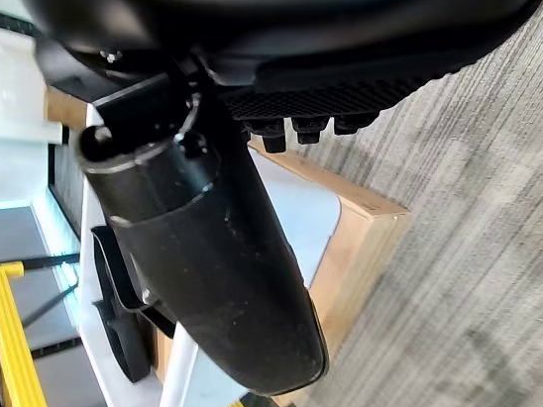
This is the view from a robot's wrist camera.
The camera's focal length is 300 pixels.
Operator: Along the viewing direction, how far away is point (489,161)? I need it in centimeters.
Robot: 53.2
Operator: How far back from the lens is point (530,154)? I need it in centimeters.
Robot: 49.4
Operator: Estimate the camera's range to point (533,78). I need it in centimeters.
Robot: 48.8
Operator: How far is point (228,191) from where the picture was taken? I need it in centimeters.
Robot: 7.3
